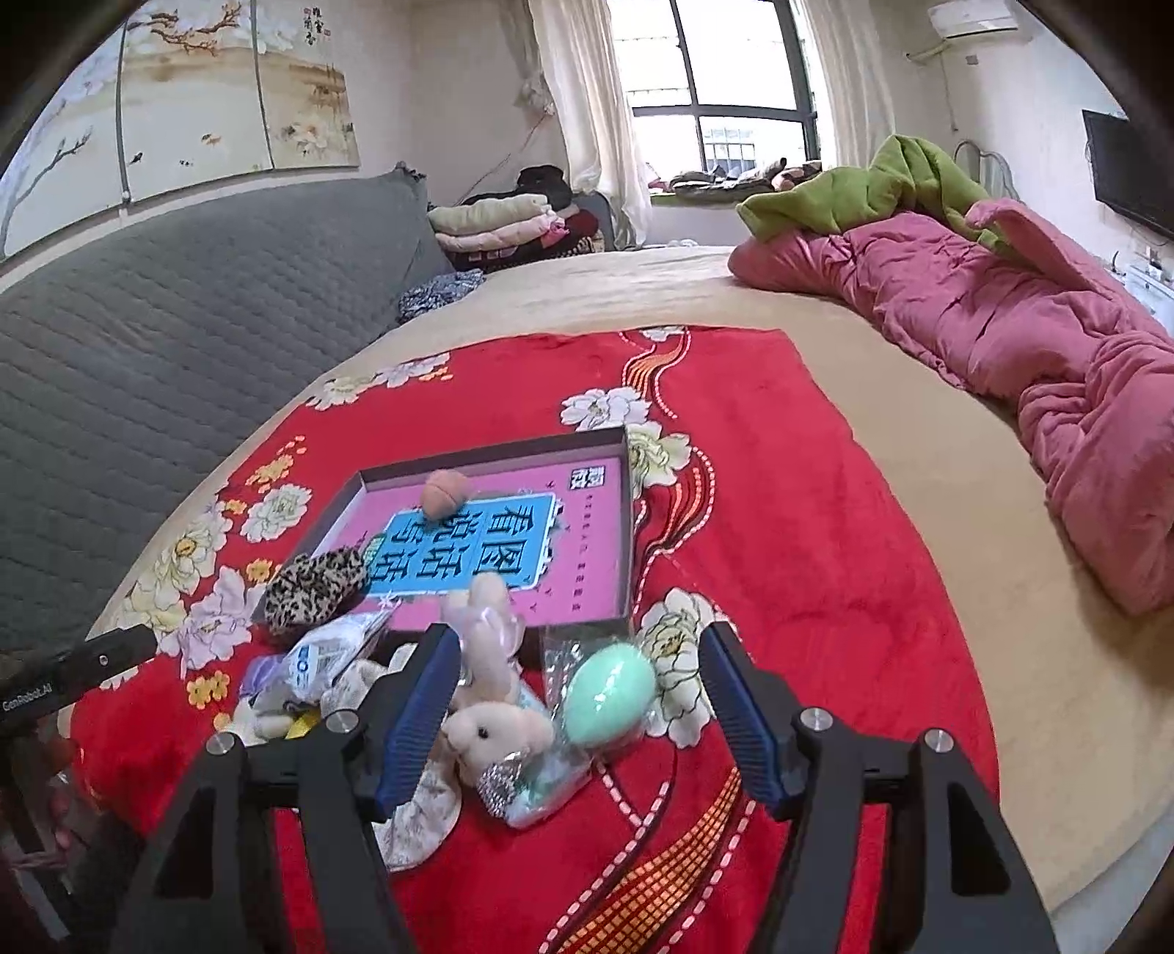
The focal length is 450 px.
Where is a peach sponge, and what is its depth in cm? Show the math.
Position in the image: (445, 494)
Endpoints: (423, 515), (461, 473)
Apparent span = √((461 - 423)² + (515 - 473)²) = 57 px
Physical span ≈ 5.3 cm
Depth = focal length × physical span / apparent span = 450 × 5.3 / 57 = 41.8 cm
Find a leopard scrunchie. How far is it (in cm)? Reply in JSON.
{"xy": [316, 588], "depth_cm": 29.0}
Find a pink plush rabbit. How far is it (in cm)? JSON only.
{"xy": [492, 711], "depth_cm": 18.8}
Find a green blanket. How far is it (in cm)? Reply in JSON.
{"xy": [881, 180], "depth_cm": 59.7}
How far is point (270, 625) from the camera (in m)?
0.260
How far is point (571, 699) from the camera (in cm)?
20.0
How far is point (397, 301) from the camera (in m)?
1.278
